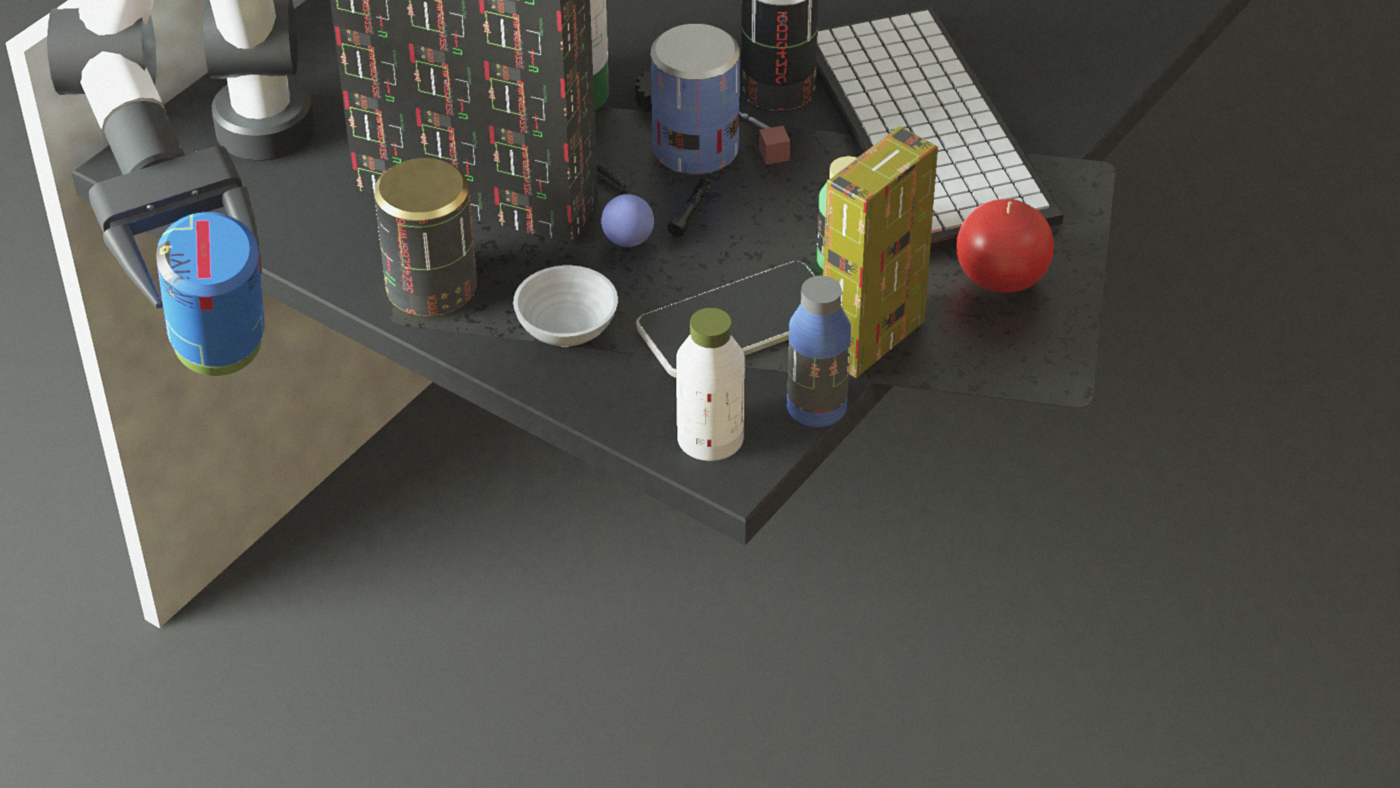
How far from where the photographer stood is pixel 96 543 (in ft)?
8.903

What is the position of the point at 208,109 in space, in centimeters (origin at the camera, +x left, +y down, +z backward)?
(43.1, -25.0, -226.1)

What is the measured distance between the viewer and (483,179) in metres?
2.118

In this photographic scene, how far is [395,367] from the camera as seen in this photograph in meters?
2.804

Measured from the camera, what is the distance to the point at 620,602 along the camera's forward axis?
2654mm

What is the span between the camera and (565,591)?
2.664 meters

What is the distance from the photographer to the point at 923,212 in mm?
1970

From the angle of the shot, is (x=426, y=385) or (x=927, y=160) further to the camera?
(x=426, y=385)

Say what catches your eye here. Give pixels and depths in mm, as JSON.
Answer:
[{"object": "ball", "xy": [627, 220], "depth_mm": 2099}, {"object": "keyboard", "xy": [933, 105], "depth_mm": 2233}]

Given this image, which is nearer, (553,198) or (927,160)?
(927,160)

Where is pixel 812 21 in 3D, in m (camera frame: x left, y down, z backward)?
(-0.096, -0.318, -2.200)

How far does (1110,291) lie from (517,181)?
1079mm

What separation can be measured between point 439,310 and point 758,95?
0.371 m

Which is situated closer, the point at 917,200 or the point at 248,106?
the point at 917,200

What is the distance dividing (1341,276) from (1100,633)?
63.5cm

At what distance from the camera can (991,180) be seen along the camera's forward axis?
85.12 inches

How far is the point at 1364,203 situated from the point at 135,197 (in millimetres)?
1717

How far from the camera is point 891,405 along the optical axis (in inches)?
112.36
